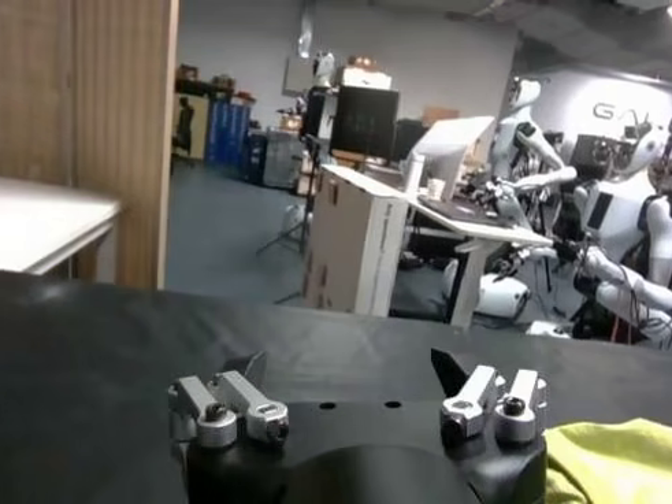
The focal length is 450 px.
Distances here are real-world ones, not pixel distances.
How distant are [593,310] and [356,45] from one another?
187.05 inches

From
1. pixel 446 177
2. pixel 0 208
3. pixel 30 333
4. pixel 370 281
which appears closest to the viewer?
pixel 30 333

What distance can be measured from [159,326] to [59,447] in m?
0.20

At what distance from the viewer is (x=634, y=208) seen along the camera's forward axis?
1839mm

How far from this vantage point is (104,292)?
574 millimetres

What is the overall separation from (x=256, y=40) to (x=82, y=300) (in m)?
6.14

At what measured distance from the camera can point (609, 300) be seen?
193.6cm

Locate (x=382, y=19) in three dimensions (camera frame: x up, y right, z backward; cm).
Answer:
(293.0, 58.8, -567.0)

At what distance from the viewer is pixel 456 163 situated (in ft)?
8.01

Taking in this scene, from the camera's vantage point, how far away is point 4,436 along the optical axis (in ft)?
1.07

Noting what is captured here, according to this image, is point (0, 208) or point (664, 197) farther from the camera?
point (664, 197)

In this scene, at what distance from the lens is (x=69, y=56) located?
120.5 centimetres

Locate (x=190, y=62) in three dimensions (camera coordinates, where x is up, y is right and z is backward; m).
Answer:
(2.505, -1.921, -5.915)

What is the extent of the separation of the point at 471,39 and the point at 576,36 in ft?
4.41

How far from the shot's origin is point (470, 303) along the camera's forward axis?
1662 millimetres

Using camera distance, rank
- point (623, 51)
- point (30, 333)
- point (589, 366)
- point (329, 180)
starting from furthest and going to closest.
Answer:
point (623, 51)
point (329, 180)
point (589, 366)
point (30, 333)

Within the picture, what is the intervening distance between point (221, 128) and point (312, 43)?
1741 mm

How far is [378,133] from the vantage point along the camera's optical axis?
2.18m

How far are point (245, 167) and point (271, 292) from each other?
13.148ft

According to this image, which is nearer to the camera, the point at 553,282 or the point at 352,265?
the point at 352,265

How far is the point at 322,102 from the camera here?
3136 millimetres

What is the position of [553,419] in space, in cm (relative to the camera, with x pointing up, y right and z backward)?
(-17.9, 23.3, -47.9)
